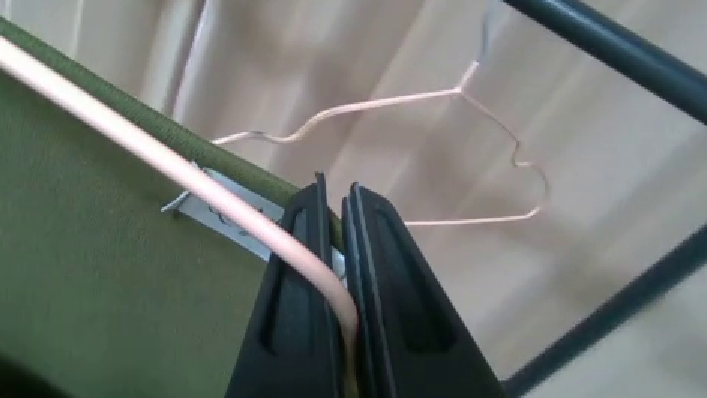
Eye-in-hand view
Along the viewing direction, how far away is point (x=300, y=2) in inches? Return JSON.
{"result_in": 24.3}
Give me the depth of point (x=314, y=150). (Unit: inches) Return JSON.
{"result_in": 28.0}
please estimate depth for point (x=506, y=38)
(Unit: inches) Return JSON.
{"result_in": 21.9}
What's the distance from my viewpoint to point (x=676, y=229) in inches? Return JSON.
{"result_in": 23.2}
